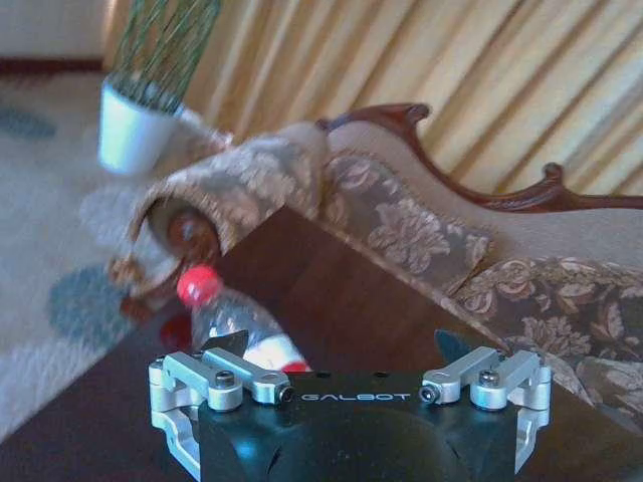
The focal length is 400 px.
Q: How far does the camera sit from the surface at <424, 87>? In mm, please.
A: About 2007 mm.
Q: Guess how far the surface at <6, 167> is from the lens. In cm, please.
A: About 148.4 cm.
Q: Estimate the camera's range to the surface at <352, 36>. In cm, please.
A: About 199.6 cm.
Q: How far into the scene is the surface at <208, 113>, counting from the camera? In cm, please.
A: About 235.7 cm.
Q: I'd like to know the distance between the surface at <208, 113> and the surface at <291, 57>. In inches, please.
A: About 24.2 in.
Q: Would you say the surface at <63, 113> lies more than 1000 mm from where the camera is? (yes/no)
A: Yes.
